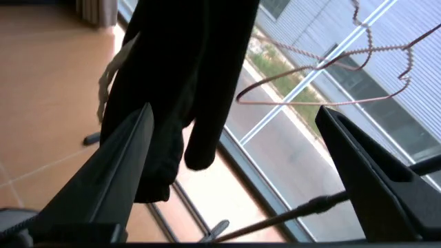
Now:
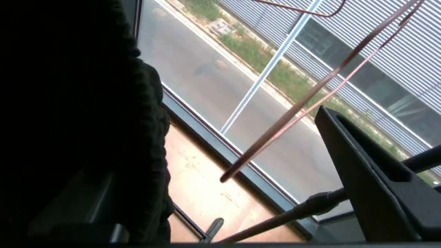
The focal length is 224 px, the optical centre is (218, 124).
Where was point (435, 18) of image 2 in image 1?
out of view
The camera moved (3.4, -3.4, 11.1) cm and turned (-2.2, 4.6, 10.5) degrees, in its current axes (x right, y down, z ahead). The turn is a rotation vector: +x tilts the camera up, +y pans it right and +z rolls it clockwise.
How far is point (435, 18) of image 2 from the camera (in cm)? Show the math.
Match in image 1: out of view, so can't triangulate
Depth by eye ≈ 50.2 cm
